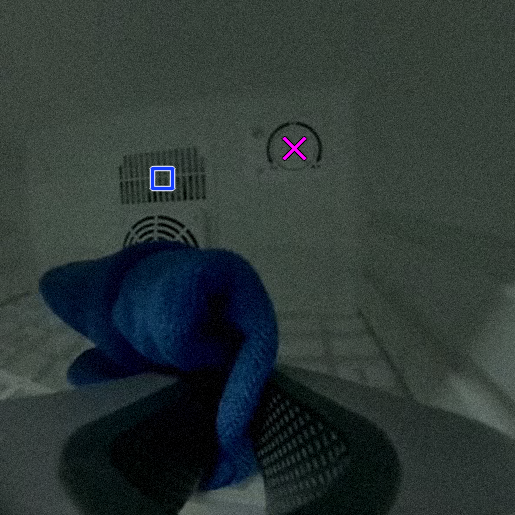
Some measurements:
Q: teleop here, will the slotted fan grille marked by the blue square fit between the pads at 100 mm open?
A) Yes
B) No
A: A
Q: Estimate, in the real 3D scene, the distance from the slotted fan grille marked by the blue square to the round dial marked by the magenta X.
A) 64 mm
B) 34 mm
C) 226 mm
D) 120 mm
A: D
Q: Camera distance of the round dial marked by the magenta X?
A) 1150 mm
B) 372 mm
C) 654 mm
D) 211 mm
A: D
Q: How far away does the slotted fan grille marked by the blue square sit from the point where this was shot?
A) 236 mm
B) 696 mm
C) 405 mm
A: A
